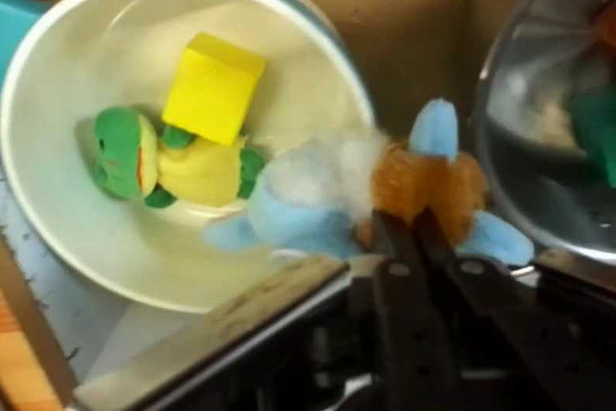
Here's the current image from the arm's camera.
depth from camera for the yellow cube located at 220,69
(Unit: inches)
7.8 inches.

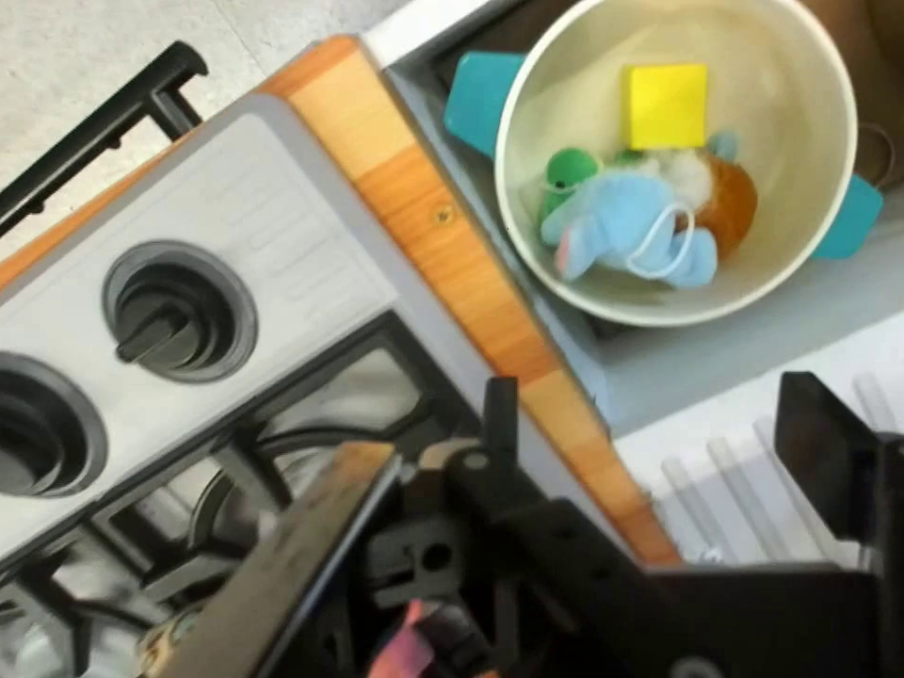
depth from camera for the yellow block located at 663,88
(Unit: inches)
10.1 inches.

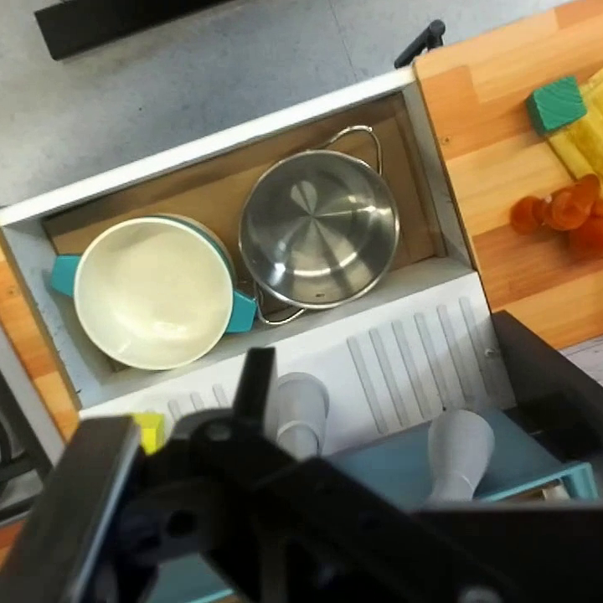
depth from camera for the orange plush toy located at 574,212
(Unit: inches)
17.1 inches.

